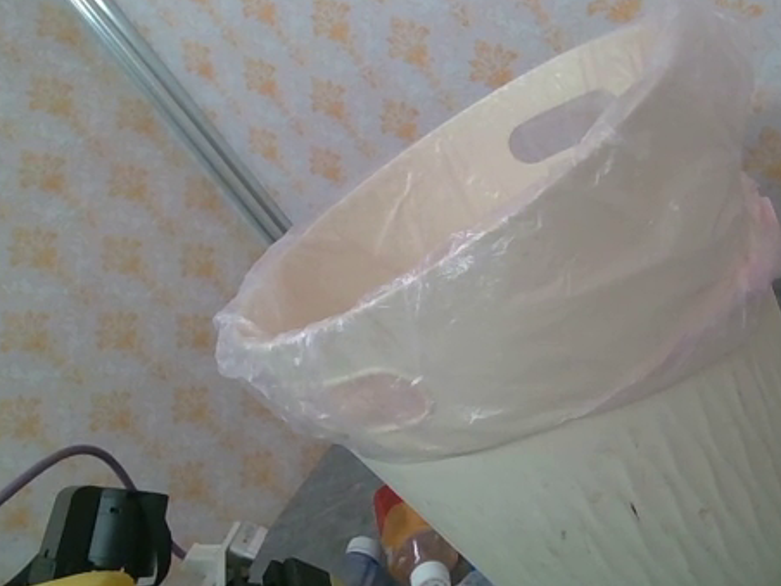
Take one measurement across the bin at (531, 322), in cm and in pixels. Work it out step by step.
Physical size ≈ 23.1 cm
Edges: (279, 413), (777, 308)
Size in pixels = √((777 - 279)² + (413 - 308)²) = 509 px
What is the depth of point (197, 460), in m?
0.843
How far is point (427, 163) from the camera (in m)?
0.462
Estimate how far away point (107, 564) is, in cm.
43.7
